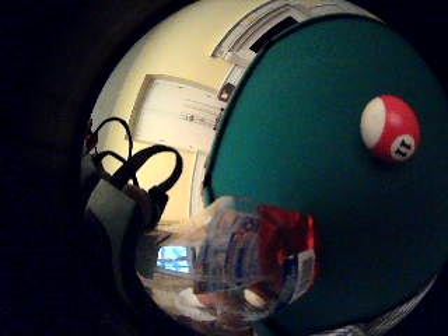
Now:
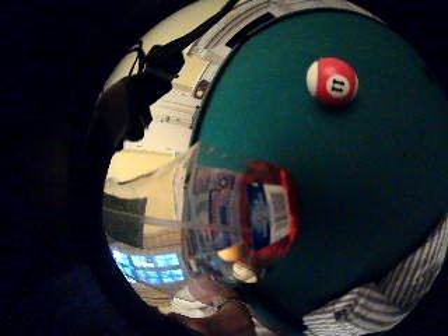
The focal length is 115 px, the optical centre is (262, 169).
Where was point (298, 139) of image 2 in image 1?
[338, 189]
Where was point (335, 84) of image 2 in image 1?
[401, 147]
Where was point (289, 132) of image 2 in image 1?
[327, 177]
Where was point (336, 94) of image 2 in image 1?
[398, 156]
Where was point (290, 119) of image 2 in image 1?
[331, 161]
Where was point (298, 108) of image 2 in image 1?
[342, 148]
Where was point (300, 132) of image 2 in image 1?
[341, 181]
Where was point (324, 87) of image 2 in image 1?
[387, 146]
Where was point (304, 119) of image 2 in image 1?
[348, 166]
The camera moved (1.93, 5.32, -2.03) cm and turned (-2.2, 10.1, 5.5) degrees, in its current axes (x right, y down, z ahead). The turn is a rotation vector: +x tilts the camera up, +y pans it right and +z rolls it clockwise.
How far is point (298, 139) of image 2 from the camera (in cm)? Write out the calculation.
In image 1: (338, 189)
Lens distortion: too large to triangulate
Depth ≈ 15.0 cm
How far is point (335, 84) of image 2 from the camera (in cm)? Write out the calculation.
In image 1: (401, 147)
Lens distortion: too large to triangulate
Depth ≈ 7.3 cm
